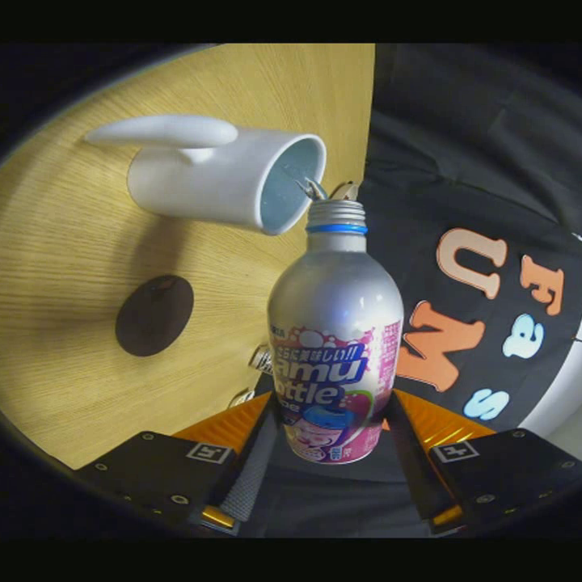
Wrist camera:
If this photo were flipped upside down, would the cup appear below the bottle at (x=335, y=339)?
yes
Looking from the camera, where would a wedge on the cup stop it from drifting sideways into the bottle at (x=335, y=339), right or left?
right
Looking through the camera, which side of the cup does the bottle at (x=335, y=339) sit on, left or right?
right
Taking the top-left corner as the origin, which would have the maximum y pixel coordinate, the bottle at (x=335, y=339) or the cup?
the bottle
